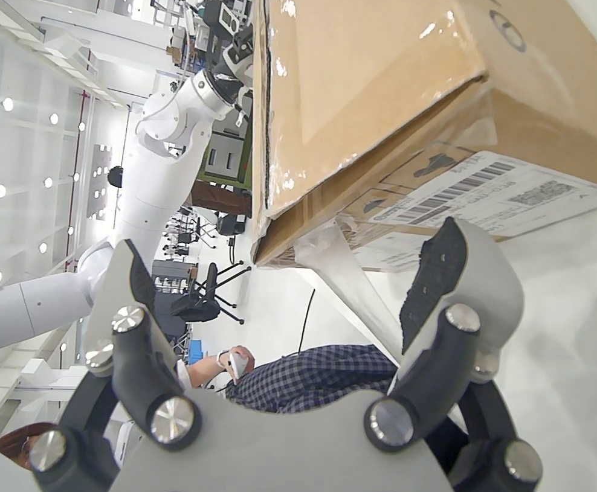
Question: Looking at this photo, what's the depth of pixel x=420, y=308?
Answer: 8.8 centimetres.

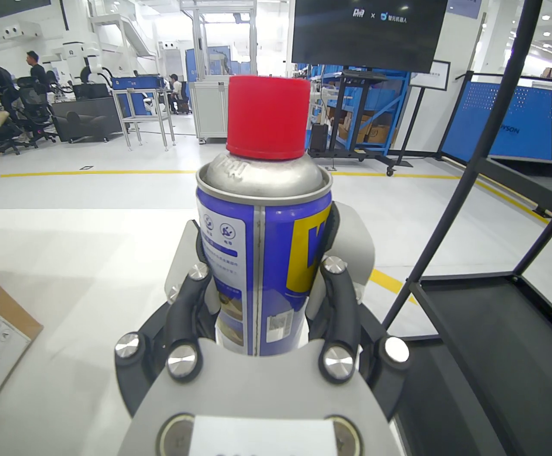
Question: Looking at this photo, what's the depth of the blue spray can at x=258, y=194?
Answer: 7.7 centimetres.

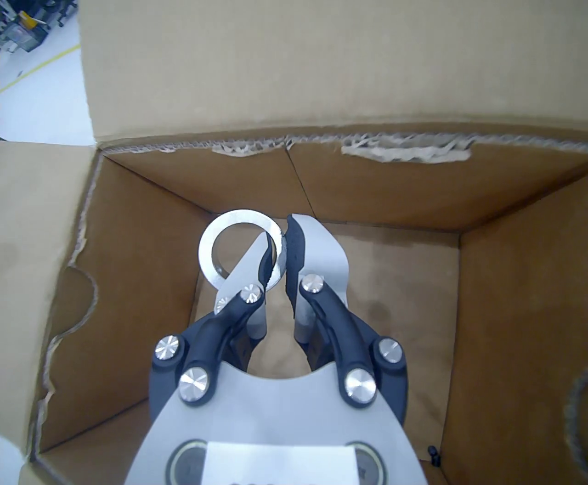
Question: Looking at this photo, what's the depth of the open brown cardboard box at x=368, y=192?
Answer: 15.9 centimetres.

